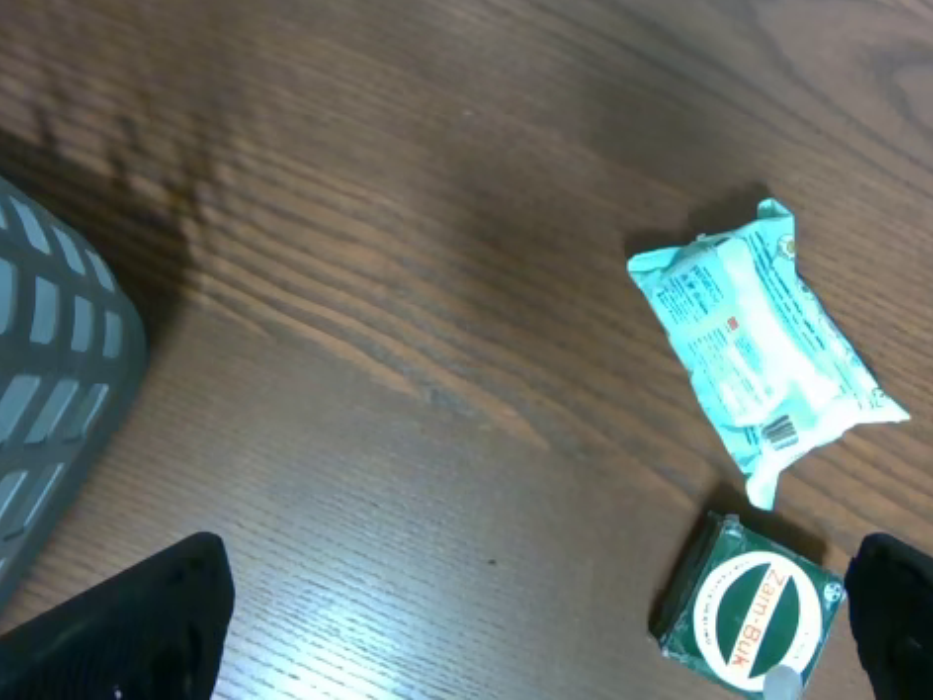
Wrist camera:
> If this photo were flipped left-to-right, on which side would the printed barcode appear, right or left?
(a) right (b) left
(b) left
> Which direction, right or left, do you sweep the pale green wipes packet near (787, 390) to get it closer to the gripper, as the camera sees it?
(a) right (b) left
(b) left
> As a diptych made by cutting this image in two, which panel shows the printed barcode, right or left?
(a) left (b) right
(b) right
